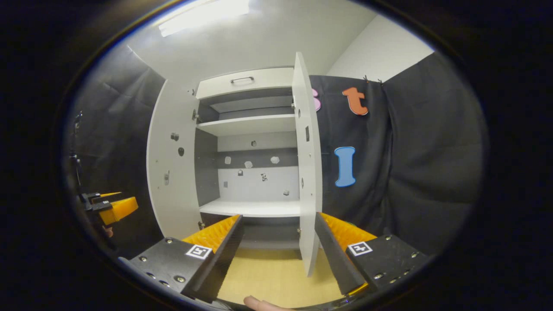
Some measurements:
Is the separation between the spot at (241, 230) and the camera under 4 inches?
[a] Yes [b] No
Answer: b
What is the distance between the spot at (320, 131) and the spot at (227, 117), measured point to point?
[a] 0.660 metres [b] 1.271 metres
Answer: a
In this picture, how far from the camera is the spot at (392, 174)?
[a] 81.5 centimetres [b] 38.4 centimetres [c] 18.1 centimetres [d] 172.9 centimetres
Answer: a
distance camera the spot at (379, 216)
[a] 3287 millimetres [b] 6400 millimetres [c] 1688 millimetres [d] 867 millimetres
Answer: d
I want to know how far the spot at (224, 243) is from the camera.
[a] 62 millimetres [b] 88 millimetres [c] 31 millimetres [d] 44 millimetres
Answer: b
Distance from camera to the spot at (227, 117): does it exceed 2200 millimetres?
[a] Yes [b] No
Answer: b
